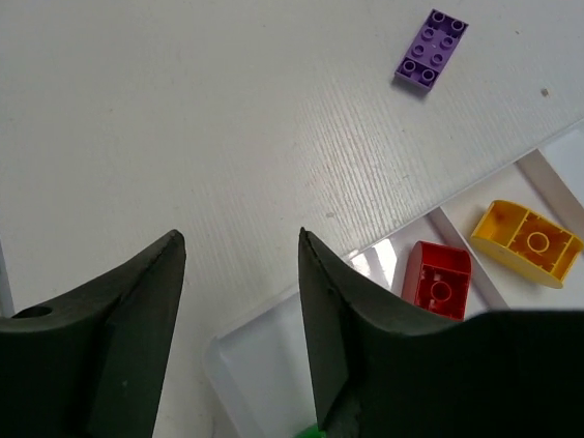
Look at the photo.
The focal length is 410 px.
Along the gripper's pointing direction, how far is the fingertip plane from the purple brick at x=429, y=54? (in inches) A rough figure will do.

8 in ahead.

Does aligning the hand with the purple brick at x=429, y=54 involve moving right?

Yes

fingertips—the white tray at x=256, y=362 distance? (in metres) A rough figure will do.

About 0.20 m straight-line.

